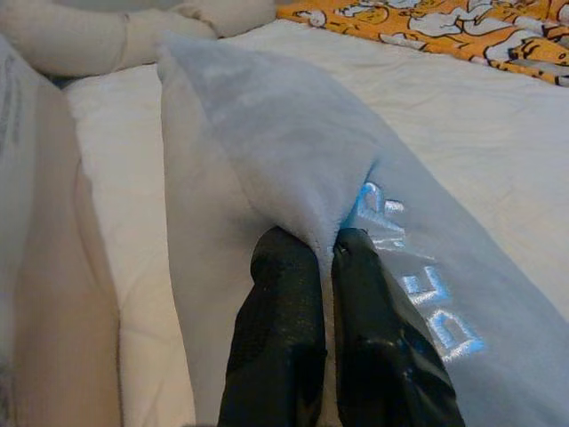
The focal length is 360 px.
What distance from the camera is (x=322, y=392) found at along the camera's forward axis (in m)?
0.070

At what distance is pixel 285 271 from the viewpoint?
7.2 cm

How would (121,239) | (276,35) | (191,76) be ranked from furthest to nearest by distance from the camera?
(276,35), (121,239), (191,76)

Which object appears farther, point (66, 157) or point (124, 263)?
point (66, 157)

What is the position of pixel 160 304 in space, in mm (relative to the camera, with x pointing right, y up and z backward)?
(-126, -89, -366)

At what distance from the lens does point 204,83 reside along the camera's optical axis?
198 mm

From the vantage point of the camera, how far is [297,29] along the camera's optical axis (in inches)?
39.94

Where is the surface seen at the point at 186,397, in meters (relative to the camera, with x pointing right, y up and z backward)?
(-0.081, -0.146, -0.294)

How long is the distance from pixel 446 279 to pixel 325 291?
4.7cm

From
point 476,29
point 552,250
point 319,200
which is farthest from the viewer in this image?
point 476,29

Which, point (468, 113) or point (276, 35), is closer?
point (468, 113)

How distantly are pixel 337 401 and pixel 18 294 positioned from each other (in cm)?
31.2

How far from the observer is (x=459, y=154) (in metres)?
0.516

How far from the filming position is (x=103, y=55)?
0.891 meters

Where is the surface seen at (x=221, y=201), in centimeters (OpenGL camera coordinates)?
(-2.3, 0.5, -12.7)

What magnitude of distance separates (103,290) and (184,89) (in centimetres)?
25.7

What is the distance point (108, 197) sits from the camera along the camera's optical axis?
0.520m

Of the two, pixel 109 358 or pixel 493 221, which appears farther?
pixel 493 221

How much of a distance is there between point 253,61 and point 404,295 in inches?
7.26

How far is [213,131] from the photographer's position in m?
0.161

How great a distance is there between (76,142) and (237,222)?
654 millimetres

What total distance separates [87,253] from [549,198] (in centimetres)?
54.0

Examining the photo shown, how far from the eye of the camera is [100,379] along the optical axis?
11.38 inches
